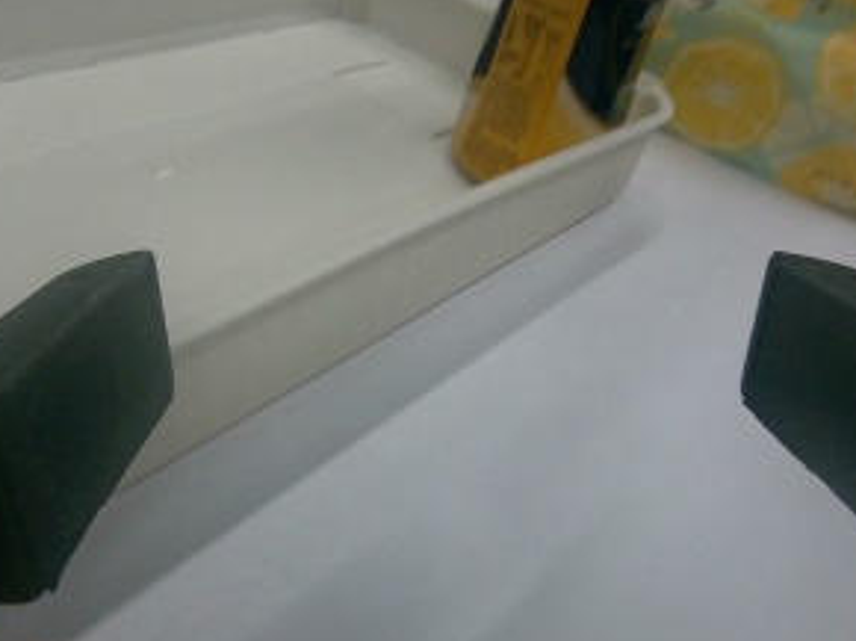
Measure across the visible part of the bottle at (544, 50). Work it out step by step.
Real span ≈ 4.9 cm
Edge pixels: (492, 32), (634, 81)
Apparent span = √((634 − 492)² + (81 − 32)²) = 150 px
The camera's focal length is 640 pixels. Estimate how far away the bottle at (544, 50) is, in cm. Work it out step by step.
Distance = focal length × real span / apparent span = 640 × 4.9 / 150 = 20.9 cm
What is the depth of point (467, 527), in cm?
14.1
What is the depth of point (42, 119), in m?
0.228
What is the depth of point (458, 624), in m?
0.125
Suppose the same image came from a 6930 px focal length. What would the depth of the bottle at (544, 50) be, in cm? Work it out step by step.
Distance = focal length × real span / apparent span = 6930 × 4.9 / 150 = 226.4 cm
